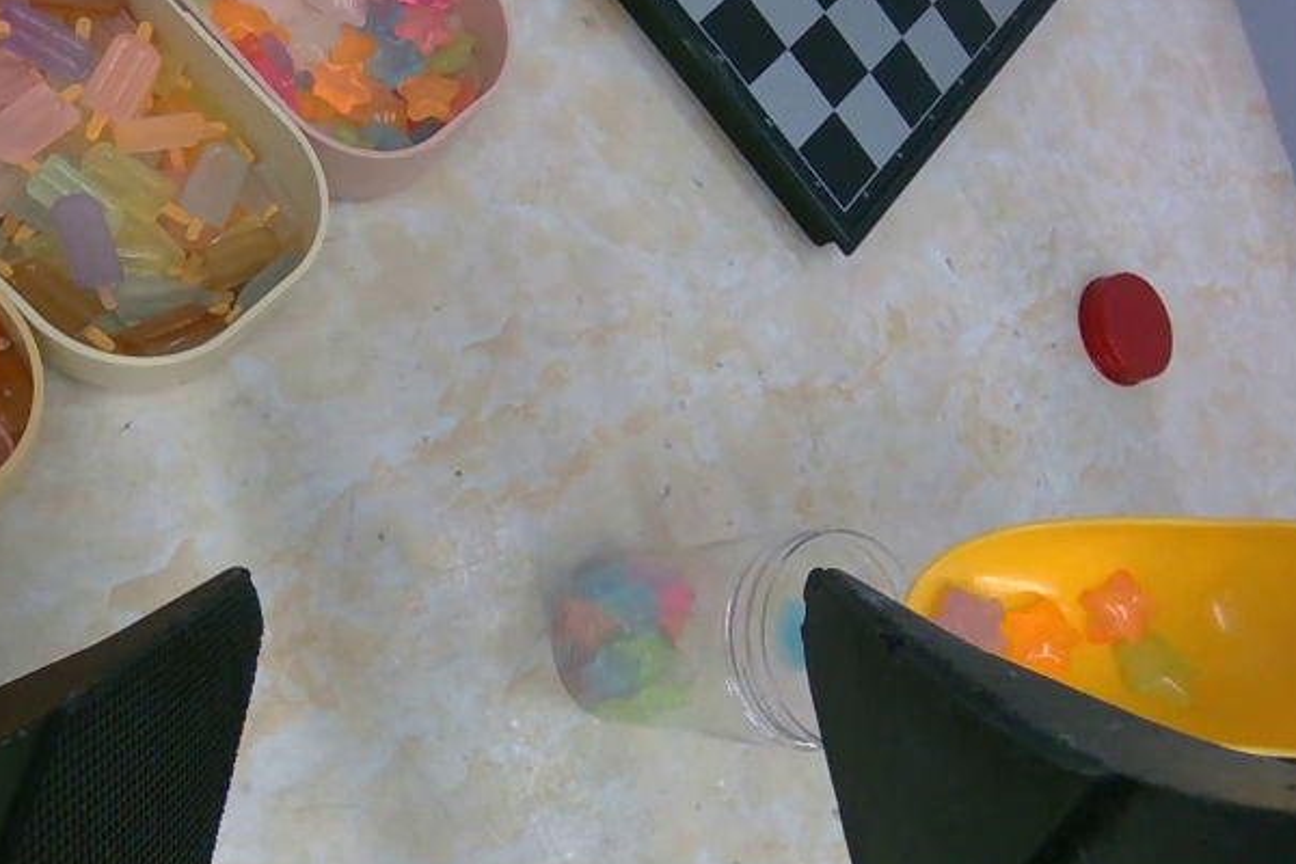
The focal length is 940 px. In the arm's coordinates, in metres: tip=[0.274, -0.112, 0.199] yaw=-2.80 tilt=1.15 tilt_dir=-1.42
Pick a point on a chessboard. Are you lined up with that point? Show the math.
Chessboard: at (837, 52)
Going straight down, the gripper lands at: (308, 650)
Offset right in the image ≈ 0.224 m
Offset up in the image ≈ 0.284 m
Image right, in the arm's axes = (cos(yaw), sin(yaw)) = (cos(-2.80), sin(-2.80)) = (-0.942, -0.335)
Image up, in the arm's axes = (-sin(yaw), cos(yaw)) = (0.335, -0.942)
Move = offset right · image right + offset up · image up = 0.224 · (-0.942, -0.335) + 0.284 · (0.335, -0.942) = (-0.116, -0.343) m
Goal = tip + move = (0.274, -0.112) + (-0.116, -0.343) = (0.158, -0.455) m
Length of the move = √((-0.116)² + (-0.343)²) = 0.362 m
Lined up (within 0.02 m)? 0.362 ≥ 0.02, so no
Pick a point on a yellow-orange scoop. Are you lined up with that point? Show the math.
Yellow-orange scoop: at (1288, 603)
Going straight down, the gripper lands at: (308, 650)
Offset right in the image ≈ 0.213 m
Offset up in the image ≈ 0.009 m
Image right, in the arm's axes = (cos(yaw), sin(yaw)) = (cos(-2.80), sin(-2.80)) = (-0.942, -0.335)
Image up, in the arm's axes = (-sin(yaw), cos(yaw)) = (0.335, -0.942)
Move = offset right · image right + offset up · image up = 0.213 · (-0.942, -0.335) + 0.009 · (0.335, -0.942) = (-0.198, -0.080) m
Goal = tip + move = (0.274, -0.112) + (-0.198, -0.080) = (0.076, -0.192) m
Length of the move = √((-0.198)² + (-0.080)²) = 0.214 m
Lined up (within 0.02 m)? 0.214 ≥ 0.02, so no
